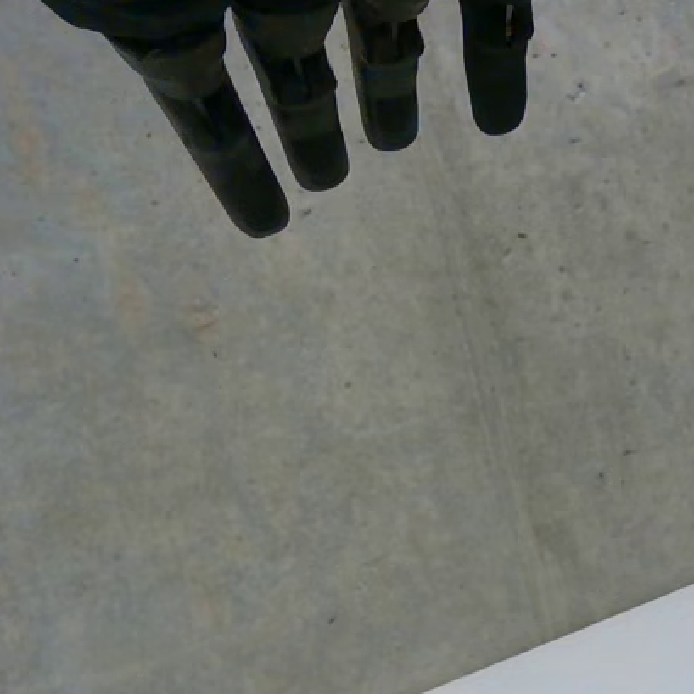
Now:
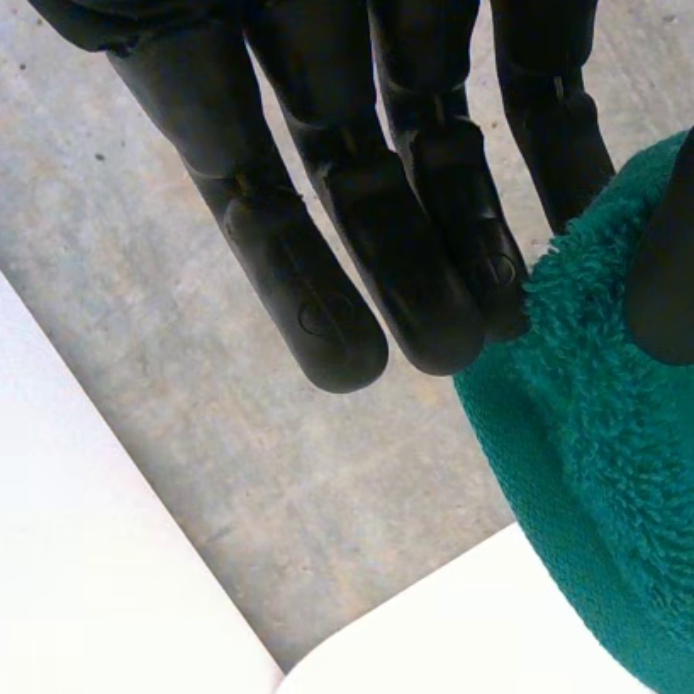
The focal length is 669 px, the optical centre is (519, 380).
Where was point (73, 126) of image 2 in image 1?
out of view
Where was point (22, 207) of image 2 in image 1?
out of view
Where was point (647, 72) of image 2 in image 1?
[492, 377]
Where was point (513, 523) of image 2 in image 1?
out of view
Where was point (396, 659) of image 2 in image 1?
out of view
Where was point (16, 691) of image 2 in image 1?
out of view
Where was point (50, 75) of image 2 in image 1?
out of view
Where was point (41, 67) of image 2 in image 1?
out of view
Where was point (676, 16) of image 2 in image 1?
[527, 339]
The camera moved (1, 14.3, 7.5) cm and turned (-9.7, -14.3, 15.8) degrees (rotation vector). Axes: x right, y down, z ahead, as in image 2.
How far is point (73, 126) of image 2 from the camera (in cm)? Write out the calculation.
In image 1: out of view, so can't triangulate
Depth by eye ≈ 56.5 cm
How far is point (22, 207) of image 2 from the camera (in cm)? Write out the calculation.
In image 1: out of view, so can't triangulate
Depth by eye ≈ 57.0 cm
